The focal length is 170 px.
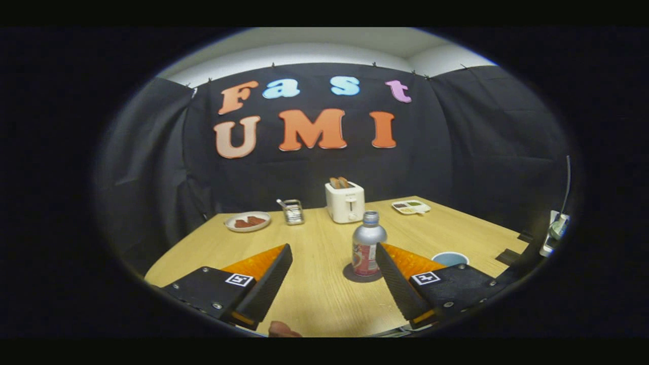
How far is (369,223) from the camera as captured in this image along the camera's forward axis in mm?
279

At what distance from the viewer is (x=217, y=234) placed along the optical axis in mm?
513

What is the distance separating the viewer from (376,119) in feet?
2.531

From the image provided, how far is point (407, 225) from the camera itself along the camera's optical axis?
1.746ft

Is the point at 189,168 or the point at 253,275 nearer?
the point at 253,275

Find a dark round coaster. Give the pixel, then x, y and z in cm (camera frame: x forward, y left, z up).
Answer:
[351, 275], at (31.1, -5.0, -21.4)

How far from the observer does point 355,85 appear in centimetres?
71.6

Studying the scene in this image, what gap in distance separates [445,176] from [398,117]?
0.530 meters

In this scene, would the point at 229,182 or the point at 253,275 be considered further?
the point at 229,182

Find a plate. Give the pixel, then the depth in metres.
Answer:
(247, 221), 0.640 metres

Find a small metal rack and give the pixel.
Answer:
(293, 211)

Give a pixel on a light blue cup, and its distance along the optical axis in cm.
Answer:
(450, 258), 23.2 cm

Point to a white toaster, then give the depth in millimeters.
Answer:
(345,202), 581 millimeters

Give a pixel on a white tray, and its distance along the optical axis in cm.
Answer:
[410,207], 69.0 cm

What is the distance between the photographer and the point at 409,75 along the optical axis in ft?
2.391

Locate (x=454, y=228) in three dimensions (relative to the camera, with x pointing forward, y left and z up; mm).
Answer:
(444, -440, -159)

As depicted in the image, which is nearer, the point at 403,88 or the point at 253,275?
the point at 253,275

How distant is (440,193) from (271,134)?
3.562ft

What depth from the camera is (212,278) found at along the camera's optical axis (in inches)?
2.55

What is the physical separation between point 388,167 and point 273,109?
686 millimetres

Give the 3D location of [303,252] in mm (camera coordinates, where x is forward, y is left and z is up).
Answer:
(417, 66, -197)

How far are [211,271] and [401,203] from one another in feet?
2.642

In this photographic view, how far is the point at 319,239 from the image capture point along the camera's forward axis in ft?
1.615
